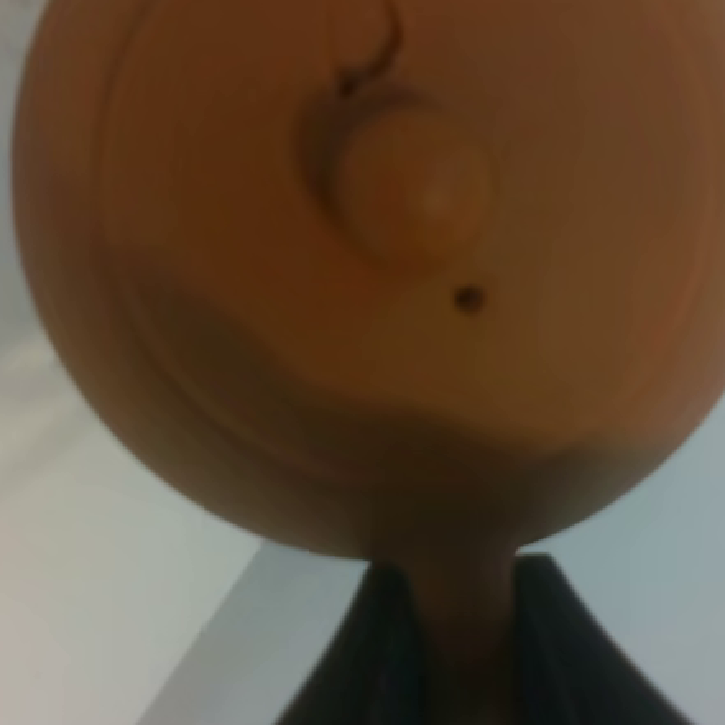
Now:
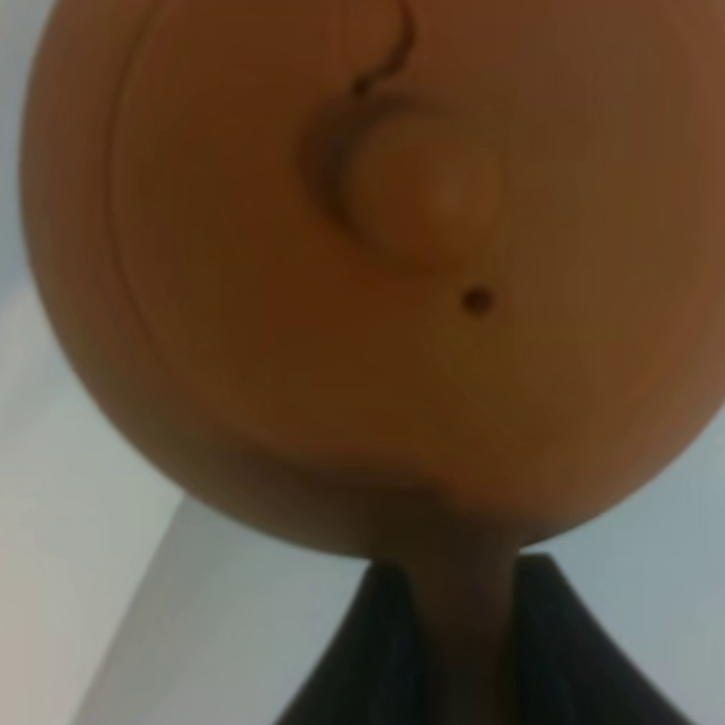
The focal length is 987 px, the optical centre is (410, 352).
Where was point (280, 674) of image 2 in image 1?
hidden
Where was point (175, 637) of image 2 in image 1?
[234, 662]
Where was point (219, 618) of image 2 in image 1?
[280, 646]
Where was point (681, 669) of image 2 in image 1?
out of view
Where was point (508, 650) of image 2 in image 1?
on the gripper
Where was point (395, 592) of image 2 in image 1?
on the gripper
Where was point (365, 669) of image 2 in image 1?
on the gripper
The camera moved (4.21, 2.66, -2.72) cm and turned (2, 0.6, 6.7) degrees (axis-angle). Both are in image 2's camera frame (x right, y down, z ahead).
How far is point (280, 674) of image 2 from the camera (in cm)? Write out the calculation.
Match in image 1: hidden, so can't triangulate
Depth ~ 44.7 cm
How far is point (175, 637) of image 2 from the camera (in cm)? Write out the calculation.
Match in image 1: (234, 662)
Lens distortion: small
Without the rotation = (234, 662) rotated by (-2, -0.6, -6.7) degrees = (261, 720)
Shift in x = 261 - 175 = 86 px
Pixels from centre = 261 - 410 = -149 px
Depth = (focal length * move right - pixels from centre * move ahead) / shift = (987 * 4.21 - (-149) * (-2.72)) / 86 = (4155.27 - 405.28) / 86 = 3749.99 / 86 = 43.6 cm
